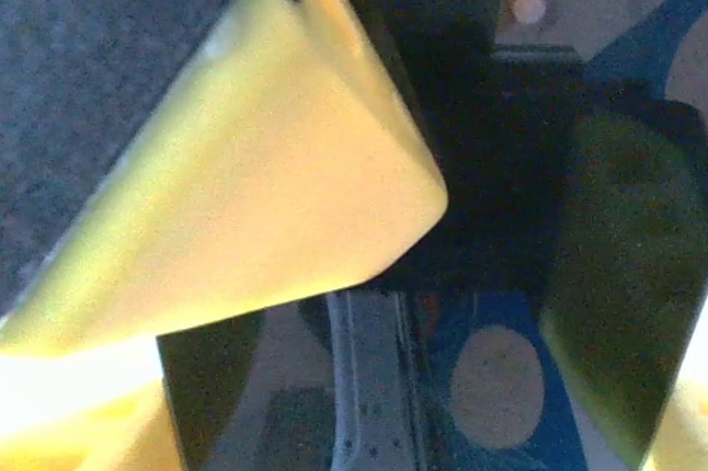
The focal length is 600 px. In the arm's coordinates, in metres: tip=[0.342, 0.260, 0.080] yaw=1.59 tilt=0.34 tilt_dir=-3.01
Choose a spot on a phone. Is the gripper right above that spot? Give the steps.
Phone: pixel (587, 67)
Spot straight below the gripper: (414, 414)
Offset right in the picture ≈ 0.020 m
Offset up in the picture ≈ 0.052 m
Picture right, in the arm's axes = (cos(yaw), sin(yaw)) = (cos(1.59), sin(1.59)) = (-0.019, 1.000)
Picture up, in the arm's axes = (-sin(yaw), cos(yaw)) = (-1.000, -0.019)
Move = offset right × picture right + offset up × picture up = 0.020 × (-0.019, 1.000) + 0.052 × (-1.000, -0.019) = (-0.052, 0.019) m
New position = tip + move = (0.342, 0.260) + (-0.052, 0.019) = (0.290, 0.279) m
Length of the move = √((-0.052)² + 0.019²) = 0.055 m
Lined up (within 0.02 m)? 0.055 ≥ 0.02, so no
